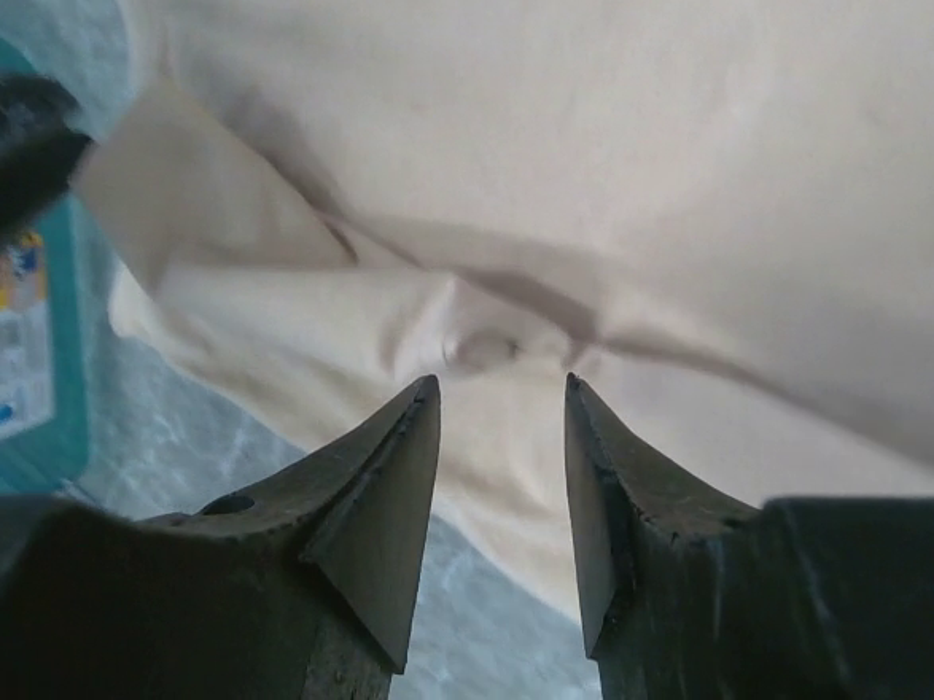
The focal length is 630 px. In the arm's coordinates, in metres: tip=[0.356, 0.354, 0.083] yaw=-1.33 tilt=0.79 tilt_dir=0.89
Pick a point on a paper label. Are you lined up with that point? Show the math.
Paper label: at (26, 342)
Spot straight below the gripper: (612, 327)
Error right in the image: about -0.341 m
Error up in the image: about -0.050 m
Image right, in the arm's axes = (cos(yaw), sin(yaw)) = (cos(-1.33), sin(-1.33)) = (0.238, -0.971)
Image up, in the arm's axes = (-sin(yaw), cos(yaw)) = (0.971, 0.238)
Move = error right * image right + error up * image up = -0.341 * (0.238, -0.971) + (-0.050) * (0.971, 0.238) = (-0.130, 0.319) m
Goal = tip + move = (0.356, 0.354) + (-0.130, 0.319) = (0.226, 0.673) m
Distance to move = sqrt((-0.130)^2 + 0.319^2) = 0.344 m
Lined up (within 0.02 m)? 0.344 >= 0.02, so no
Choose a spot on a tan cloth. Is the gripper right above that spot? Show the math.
Tan cloth: at (697, 174)
Spot straight below the gripper: (612, 327)
Error right in the image: about 0.024 m
Error up in the image: about 0.049 m
Image right, in the arm's axes = (cos(yaw), sin(yaw)) = (cos(-1.33), sin(-1.33)) = (0.238, -0.971)
Image up, in the arm's axes = (-sin(yaw), cos(yaw)) = (0.971, 0.238)
Move = error right * image right + error up * image up = 0.024 * (0.238, -0.971) + 0.049 * (0.971, 0.238) = (0.053, -0.012) m
Goal = tip + move = (0.356, 0.354) + (0.053, -0.012) = (0.409, 0.342) m
Distance to move = sqrt(0.053^2 + (-0.012)^2) = 0.054 m
Lined up (within 0.02 m)? 0.054 >= 0.02, so no
